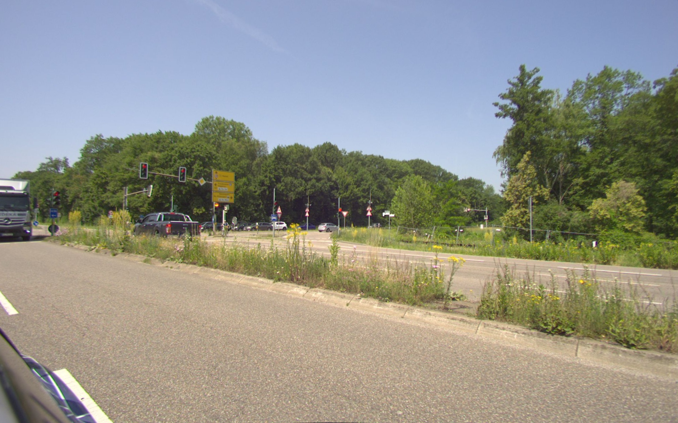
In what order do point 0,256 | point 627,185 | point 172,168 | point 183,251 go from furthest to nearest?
1. point 172,168
2. point 627,185
3. point 0,256
4. point 183,251

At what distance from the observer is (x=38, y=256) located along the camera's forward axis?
13551 millimetres

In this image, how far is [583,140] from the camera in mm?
49837

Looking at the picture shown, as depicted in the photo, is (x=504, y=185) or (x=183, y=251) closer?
(x=183, y=251)

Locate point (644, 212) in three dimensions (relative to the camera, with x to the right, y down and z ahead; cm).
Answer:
(3270, 16, 3703)

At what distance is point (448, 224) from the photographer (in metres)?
45.1

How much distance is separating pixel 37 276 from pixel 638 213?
1740 inches

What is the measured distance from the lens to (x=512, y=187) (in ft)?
139

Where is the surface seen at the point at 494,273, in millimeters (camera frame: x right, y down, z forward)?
(5291, 2011, 11612)

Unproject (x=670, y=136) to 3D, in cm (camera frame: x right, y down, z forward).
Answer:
(3806, -807, 3980)

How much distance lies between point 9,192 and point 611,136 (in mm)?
64276

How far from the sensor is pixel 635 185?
34665 millimetres

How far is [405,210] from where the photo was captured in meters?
40.2

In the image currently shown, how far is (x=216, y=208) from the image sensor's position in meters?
66.5

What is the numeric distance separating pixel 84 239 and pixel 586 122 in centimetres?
5884

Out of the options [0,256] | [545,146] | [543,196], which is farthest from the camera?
[543,196]

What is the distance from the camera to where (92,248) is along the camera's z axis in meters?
14.9

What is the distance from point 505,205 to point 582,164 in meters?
19.3

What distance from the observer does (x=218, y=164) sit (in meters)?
66.4

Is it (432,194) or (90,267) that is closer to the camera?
(90,267)

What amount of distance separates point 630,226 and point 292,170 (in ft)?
190

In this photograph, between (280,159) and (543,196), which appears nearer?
(543,196)

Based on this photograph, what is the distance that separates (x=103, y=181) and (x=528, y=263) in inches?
3073
